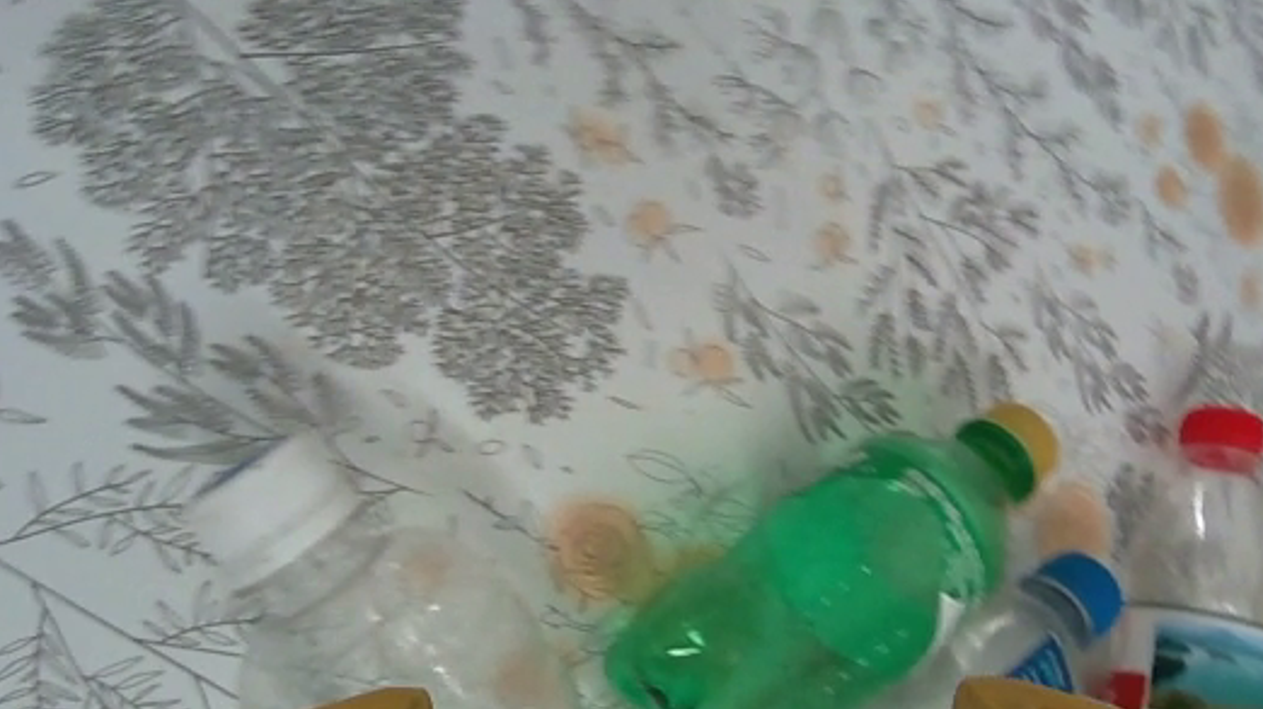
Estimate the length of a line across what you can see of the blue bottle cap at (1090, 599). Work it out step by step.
Actual span ≈ 2.8 cm
Edge pixels: (1054, 558), (1112, 623)
Span in the image = √((1112 − 1054)² + (623 − 558)²) = 87 px
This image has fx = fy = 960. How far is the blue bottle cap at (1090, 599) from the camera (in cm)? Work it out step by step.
Depth = focal length × actual span / span in the image = 960 × 2.8 / 87 = 30.9 cm
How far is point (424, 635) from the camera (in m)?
0.248
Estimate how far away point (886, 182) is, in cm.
33.5
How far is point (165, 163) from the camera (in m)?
0.222
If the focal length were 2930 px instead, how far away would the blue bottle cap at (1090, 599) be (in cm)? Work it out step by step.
Depth = focal length × actual span / span in the image = 2930 × 2.8 / 87 = 94.3 cm
